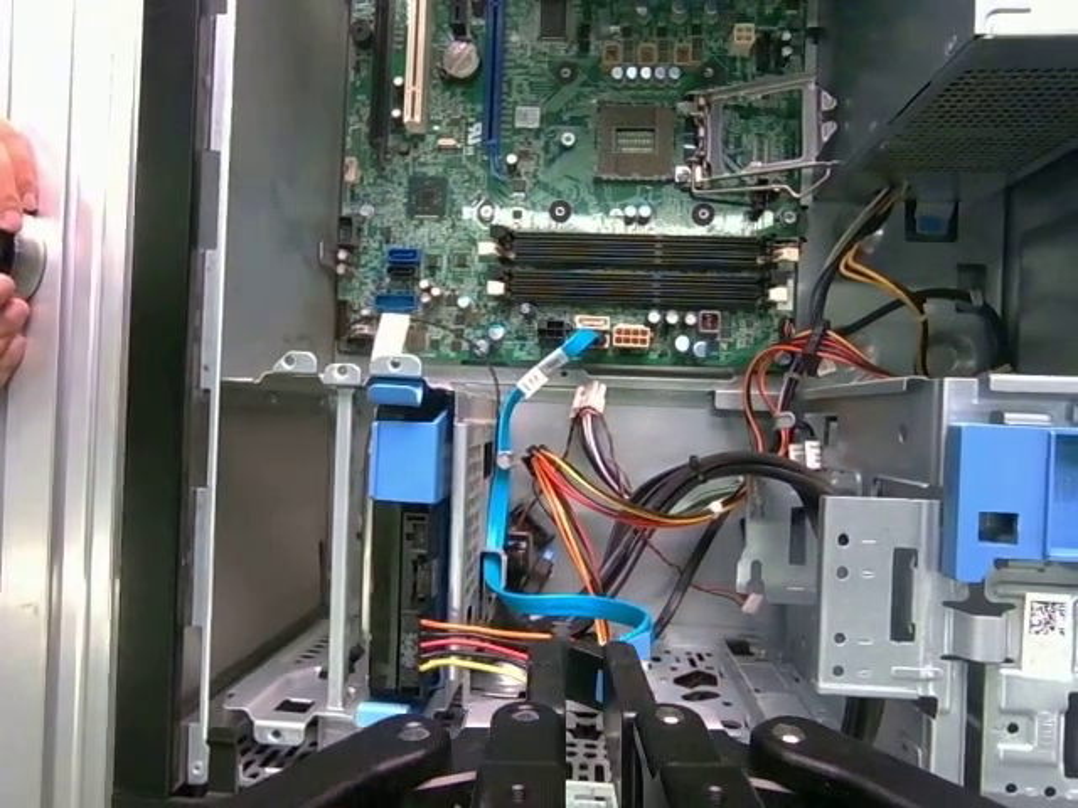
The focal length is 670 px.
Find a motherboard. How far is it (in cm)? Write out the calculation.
Location: (566, 164)
Edges: (345, 173), (806, 187)
Apparent size = sqrt((806 - 345)^2 + (187 - 173)^2) = 461 px
True size ≈ 24.0 cm
Depth = focal length * true size / apparent size = 670 * 24.0 / 461 = 34.9 cm
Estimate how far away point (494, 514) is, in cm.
29.0
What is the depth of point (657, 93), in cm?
34.7
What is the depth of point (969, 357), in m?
0.342
